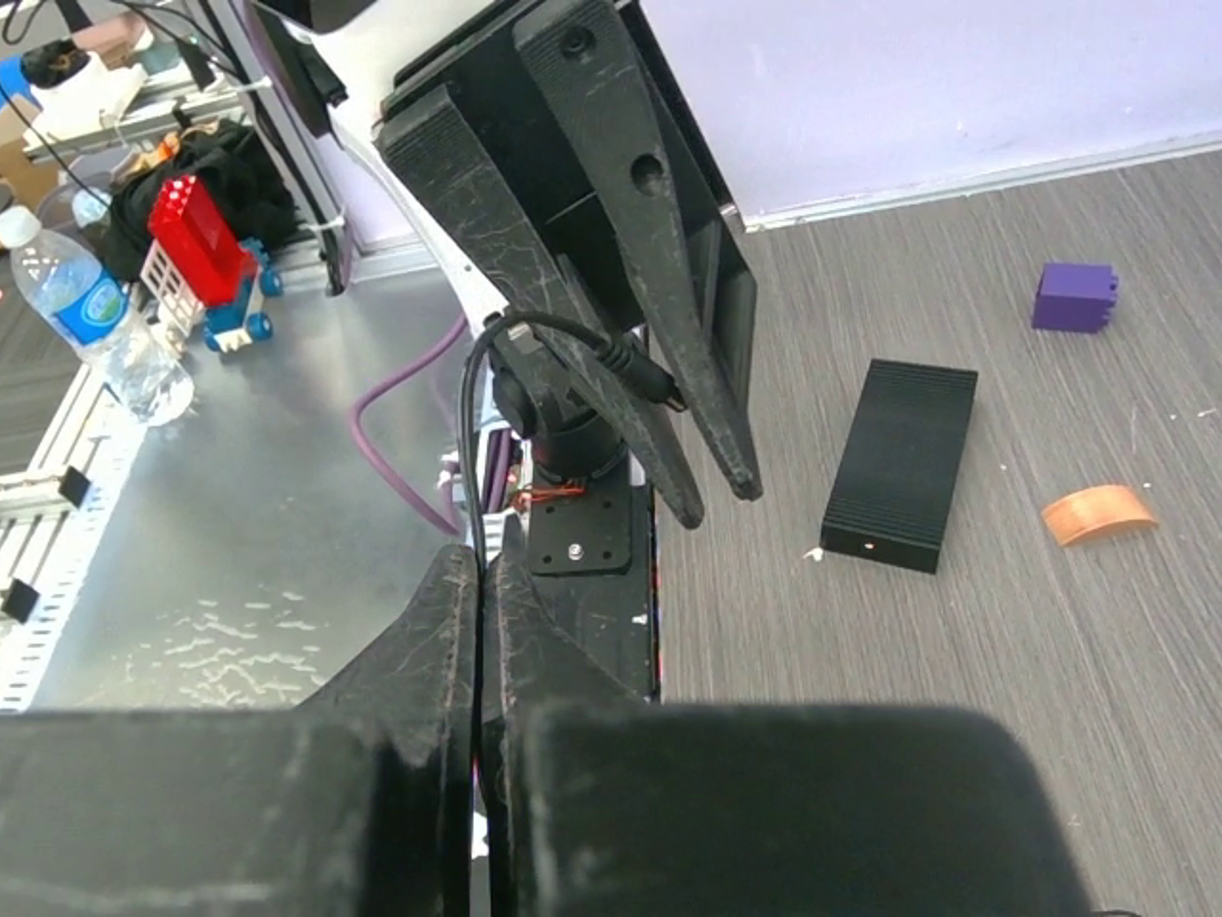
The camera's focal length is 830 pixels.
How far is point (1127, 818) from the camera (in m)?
0.39
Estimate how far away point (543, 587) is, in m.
0.55
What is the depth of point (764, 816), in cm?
3.2
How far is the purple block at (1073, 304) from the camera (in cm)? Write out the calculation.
Real span ≈ 4.4 cm
Edges: (1072, 331), (1076, 265)
Span in pixels = √((1076 - 1072)² + (331 - 265)²) = 66 px
Distance from the camera = focal length × real span / span in pixels = 830 × 4.4 / 66 = 55.3 cm
